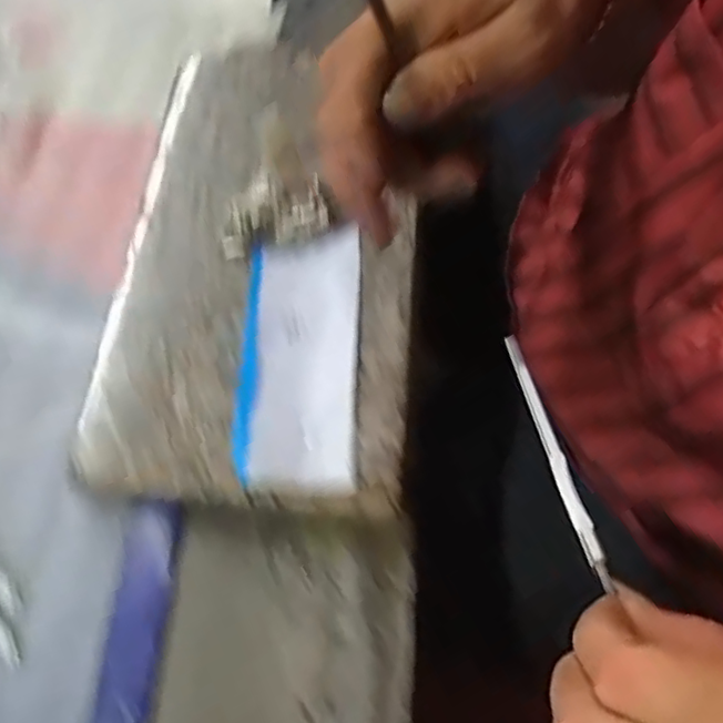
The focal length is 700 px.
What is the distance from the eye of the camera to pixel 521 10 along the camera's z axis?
9.25 inches

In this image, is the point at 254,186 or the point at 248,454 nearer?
the point at 248,454

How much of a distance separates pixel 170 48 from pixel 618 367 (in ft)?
1.020

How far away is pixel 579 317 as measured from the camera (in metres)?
0.389

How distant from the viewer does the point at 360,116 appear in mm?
219

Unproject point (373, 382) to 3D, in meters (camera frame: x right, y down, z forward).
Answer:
(0.005, 0.009, 0.299)

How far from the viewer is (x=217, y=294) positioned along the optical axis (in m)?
0.319

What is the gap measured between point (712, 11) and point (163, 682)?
1.128ft

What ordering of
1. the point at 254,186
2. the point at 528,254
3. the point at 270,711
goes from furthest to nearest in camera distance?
the point at 528,254
the point at 254,186
the point at 270,711

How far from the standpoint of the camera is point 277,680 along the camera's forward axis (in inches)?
11.22

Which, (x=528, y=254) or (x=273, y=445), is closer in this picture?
(x=273, y=445)

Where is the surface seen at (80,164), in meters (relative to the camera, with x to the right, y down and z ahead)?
(-0.146, -0.103, 0.364)

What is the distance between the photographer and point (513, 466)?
1.471 ft

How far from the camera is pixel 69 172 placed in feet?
1.192

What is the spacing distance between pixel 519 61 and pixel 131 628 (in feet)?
0.845

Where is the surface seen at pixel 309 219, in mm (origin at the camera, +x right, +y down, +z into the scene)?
(-24, -65, 320)

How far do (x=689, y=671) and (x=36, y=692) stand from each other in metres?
0.229

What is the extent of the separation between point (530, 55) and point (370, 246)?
4.32 inches

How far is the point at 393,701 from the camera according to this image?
0.282 metres

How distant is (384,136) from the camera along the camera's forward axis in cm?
22.6

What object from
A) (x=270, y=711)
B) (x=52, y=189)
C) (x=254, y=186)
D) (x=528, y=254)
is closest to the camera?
(x=270, y=711)

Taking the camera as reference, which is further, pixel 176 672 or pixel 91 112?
pixel 91 112

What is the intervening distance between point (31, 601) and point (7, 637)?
1.5cm
